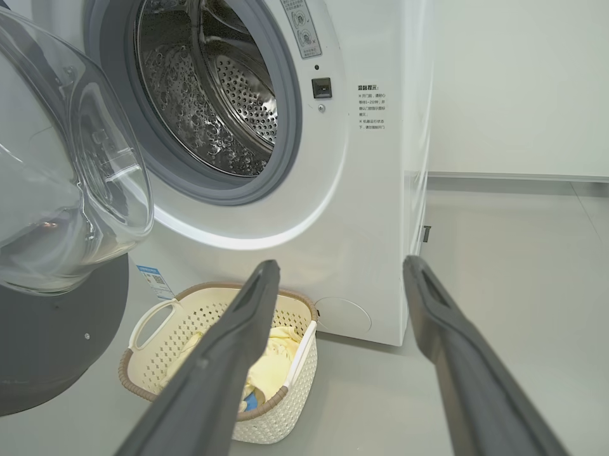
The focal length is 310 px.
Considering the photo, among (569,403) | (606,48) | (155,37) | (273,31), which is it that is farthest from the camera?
(606,48)

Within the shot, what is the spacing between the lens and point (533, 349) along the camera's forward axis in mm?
508

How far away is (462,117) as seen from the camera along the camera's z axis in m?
0.853

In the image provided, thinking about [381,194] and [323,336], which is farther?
[323,336]

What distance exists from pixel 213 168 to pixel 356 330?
0.370 meters

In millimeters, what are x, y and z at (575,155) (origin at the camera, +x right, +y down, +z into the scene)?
(757, -205, 792)

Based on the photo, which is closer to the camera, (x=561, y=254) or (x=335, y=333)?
(x=335, y=333)

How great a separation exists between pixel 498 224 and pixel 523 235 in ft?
0.231

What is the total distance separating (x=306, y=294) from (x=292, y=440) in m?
0.219

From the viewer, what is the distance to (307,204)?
0.453 meters

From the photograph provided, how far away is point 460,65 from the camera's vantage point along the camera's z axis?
0.786 meters

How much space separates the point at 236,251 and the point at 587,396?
0.603 m

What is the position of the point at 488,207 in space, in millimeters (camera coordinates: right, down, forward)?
(551, -62, 887)

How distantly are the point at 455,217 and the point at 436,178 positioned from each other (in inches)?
10.13

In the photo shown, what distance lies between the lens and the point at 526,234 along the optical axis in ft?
2.479

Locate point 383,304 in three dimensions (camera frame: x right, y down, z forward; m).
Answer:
(0.125, 0.122, 0.489)

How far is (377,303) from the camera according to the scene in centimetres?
49.3

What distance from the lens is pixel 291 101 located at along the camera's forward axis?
36.9 centimetres

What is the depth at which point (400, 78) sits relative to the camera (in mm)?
297

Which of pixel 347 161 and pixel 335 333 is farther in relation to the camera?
pixel 335 333

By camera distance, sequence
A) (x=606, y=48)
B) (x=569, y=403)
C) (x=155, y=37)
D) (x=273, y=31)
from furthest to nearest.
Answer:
(x=606, y=48) → (x=155, y=37) → (x=569, y=403) → (x=273, y=31)

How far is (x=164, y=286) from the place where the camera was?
725 millimetres

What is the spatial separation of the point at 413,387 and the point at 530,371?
0.642 ft
